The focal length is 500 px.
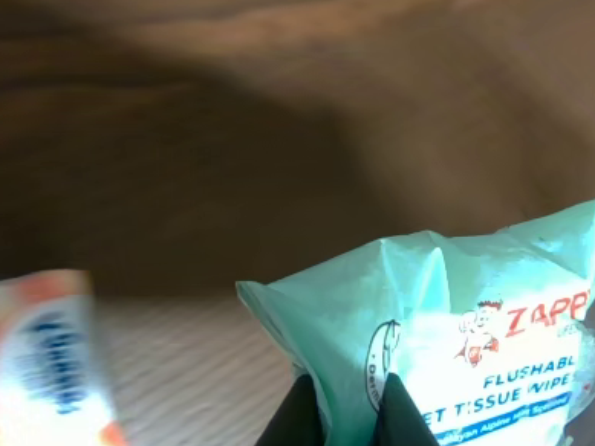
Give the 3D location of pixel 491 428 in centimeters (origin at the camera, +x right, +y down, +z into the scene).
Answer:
(4.4, 4.7, 10.9)

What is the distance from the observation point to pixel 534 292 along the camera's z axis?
10.6cm

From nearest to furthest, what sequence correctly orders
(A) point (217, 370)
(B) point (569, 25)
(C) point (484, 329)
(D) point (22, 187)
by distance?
(C) point (484, 329) < (D) point (22, 187) < (A) point (217, 370) < (B) point (569, 25)

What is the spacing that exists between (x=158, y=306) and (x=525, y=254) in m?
0.115

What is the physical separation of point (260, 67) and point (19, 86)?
7.9 centimetres

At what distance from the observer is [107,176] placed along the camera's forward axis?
16.3 cm

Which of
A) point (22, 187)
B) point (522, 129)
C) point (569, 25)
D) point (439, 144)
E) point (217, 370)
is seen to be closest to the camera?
point (22, 187)

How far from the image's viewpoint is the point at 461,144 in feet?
0.770

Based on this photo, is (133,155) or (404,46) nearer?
(133,155)

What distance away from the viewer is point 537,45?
0.267 meters

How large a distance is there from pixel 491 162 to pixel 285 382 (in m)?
0.148

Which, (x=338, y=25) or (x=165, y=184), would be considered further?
(x=338, y=25)

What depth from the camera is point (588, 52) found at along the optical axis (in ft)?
0.948

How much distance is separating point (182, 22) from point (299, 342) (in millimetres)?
135

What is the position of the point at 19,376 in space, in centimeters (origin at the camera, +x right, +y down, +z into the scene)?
(-6.6, 3.6, 12.2)

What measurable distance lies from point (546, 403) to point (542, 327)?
0.022 meters

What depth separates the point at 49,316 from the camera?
0.417 feet

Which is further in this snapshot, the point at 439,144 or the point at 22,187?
the point at 439,144

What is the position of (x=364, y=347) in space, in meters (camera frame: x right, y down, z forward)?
(0.012, 0.022, 0.086)

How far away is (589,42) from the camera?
0.953ft

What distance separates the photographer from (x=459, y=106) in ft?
0.773

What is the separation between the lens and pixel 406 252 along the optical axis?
9.9cm

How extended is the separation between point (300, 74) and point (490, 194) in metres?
0.115
